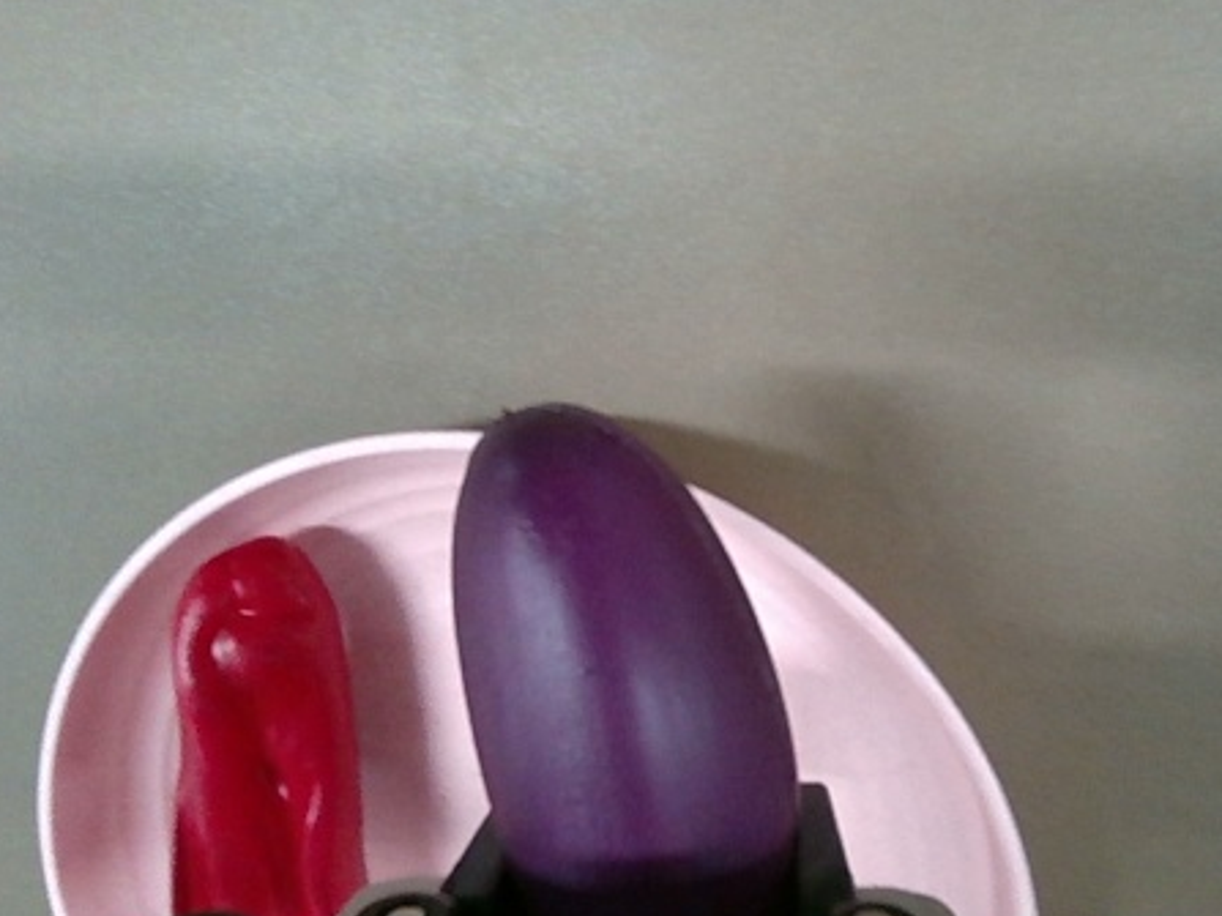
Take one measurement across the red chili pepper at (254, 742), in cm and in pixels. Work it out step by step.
True span ~ 3.1 cm
Edges: (181, 742), (356, 742)
Apparent span = 356 - 181 = 175 px
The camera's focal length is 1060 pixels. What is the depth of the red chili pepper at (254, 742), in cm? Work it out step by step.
Depth = focal length * true span / apparent span = 1060 * 3.1 / 175 = 18.8 cm
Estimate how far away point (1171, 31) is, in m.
0.167
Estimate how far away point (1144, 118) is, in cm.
17.0
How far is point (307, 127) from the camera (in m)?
0.196
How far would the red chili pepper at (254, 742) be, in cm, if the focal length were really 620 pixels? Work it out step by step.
Depth = focal length * true span / apparent span = 620 * 3.1 / 175 = 11.0 cm
